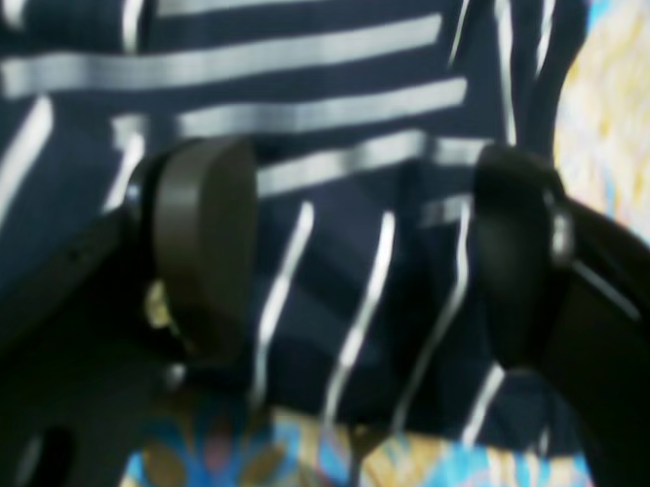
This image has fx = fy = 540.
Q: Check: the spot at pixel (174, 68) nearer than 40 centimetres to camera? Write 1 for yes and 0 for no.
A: 1
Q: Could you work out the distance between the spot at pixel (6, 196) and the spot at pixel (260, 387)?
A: 87 millimetres
